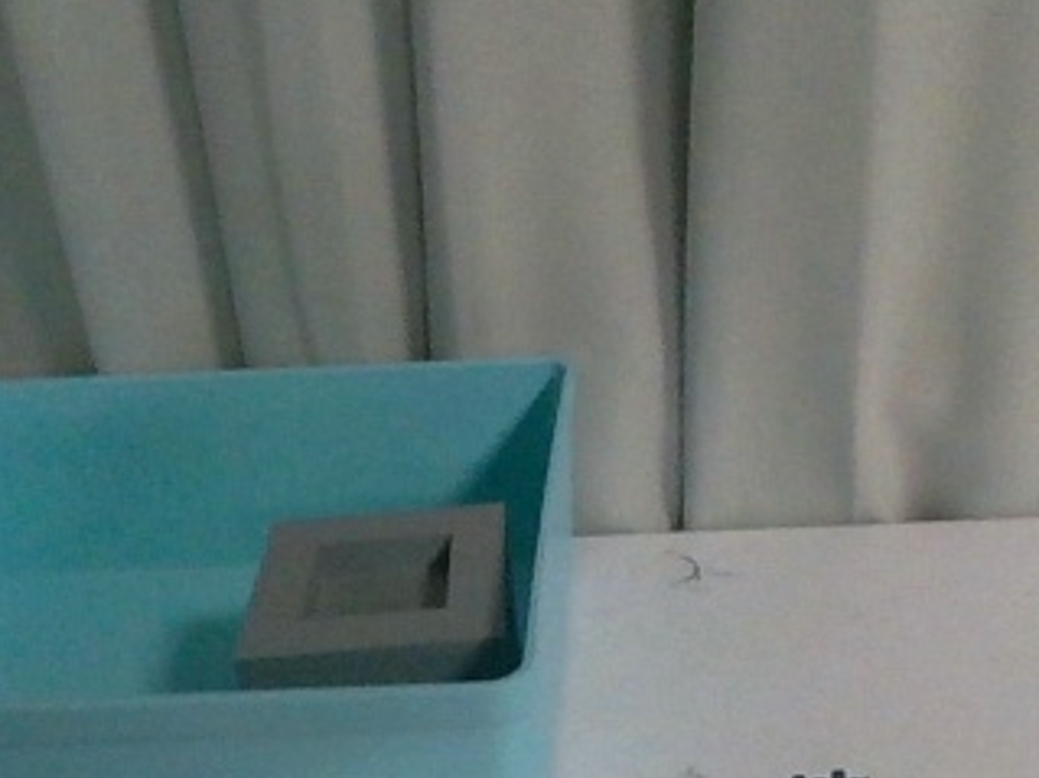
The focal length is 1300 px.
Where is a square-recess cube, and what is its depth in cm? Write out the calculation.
Location: (385, 597)
Opposite edges: (250, 607), (507, 590)
Apparent size = sqrt((507 - 250)**2 + (607 - 590)**2) = 258 px
Physical size ~ 8.9 cm
Distance = focal length * physical size / apparent size = 1300 * 8.9 / 258 = 44.8 cm
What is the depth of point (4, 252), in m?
0.577
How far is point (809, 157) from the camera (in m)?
0.530
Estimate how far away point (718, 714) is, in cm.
52.4
